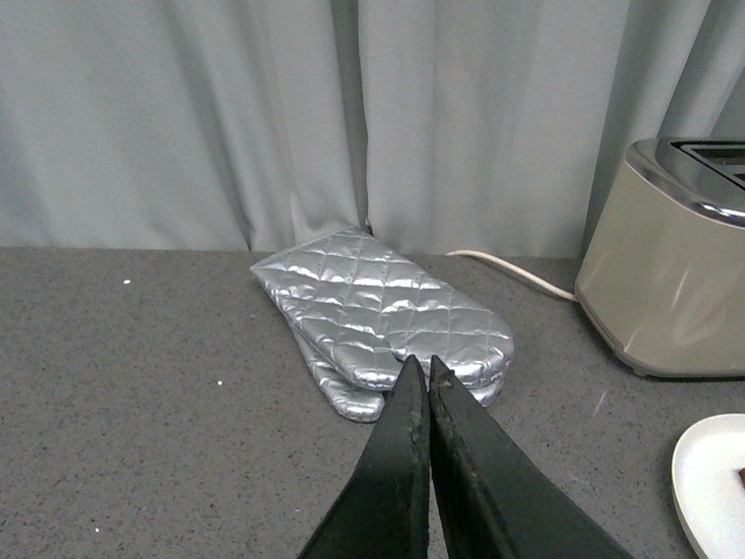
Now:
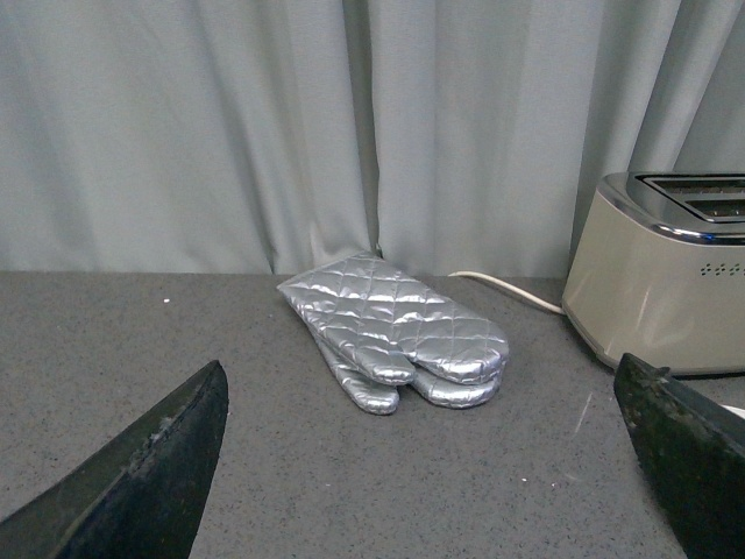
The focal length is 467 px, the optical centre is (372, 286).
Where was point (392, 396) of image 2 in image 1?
[377, 402]
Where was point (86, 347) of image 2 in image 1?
[30, 337]
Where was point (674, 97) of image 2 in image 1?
[720, 46]
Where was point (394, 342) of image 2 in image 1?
[381, 336]
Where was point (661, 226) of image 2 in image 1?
[705, 205]
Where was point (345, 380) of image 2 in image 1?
[322, 380]
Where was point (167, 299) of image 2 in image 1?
[127, 281]
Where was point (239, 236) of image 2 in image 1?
[209, 209]
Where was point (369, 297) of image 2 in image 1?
[355, 281]
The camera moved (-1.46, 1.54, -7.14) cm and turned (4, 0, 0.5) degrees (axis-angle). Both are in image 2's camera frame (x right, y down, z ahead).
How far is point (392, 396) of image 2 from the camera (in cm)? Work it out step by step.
Match in image 1: (377, 402)
Lens distortion: small
Corrected for the turn = (377, 402) rotated by (-4, 0, -0.5) degrees = (378, 437)
Shift in y = 437 - 396 = 41 px
Pixels from centre = 437 - 286 = 151 px
Depth = (focal length × move down - pixels from centre × move ahead) / shift = (467 × 1.54 - 151 × (-7.14)) / 41 = (719.18 - (-1078.14)) / 41 = 1797.32 / 41 = 43.8 cm
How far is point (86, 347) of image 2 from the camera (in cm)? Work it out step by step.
Match in image 1: (30, 337)
Lens distortion: small
Corrected for the turn = (30, 337) rotated by (-4, 0, -0.5) degrees = (27, 373)
Shift in x = 27 - 86 = -59 px
Pixels from centre = 27 - 372 = -345 px
Depth = (focal length × move right - pixels from centre × move ahead) / shift = (467 × (-1.46) - (-345) × (-7.14)) / (-59) = (-681.82 - 2463.3) / (-59) = -3145.12 / (-59) = 53.3 cm
